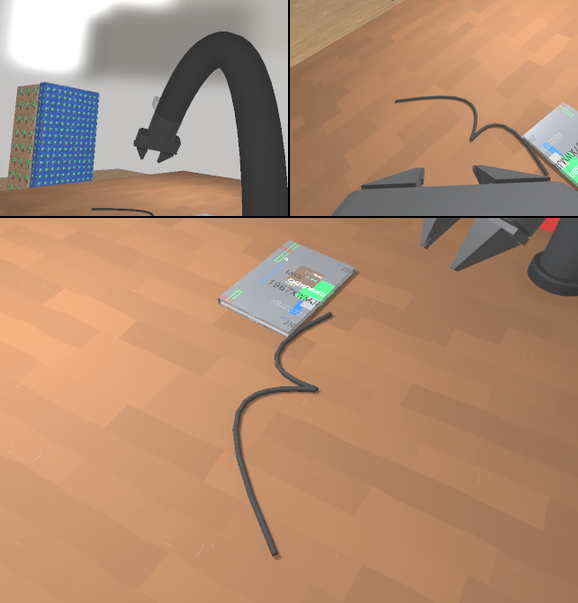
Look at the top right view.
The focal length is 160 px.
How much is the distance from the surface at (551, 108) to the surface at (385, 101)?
about 38.1 centimeters
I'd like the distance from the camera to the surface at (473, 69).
about 42.9 centimeters
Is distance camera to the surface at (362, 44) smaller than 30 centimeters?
no
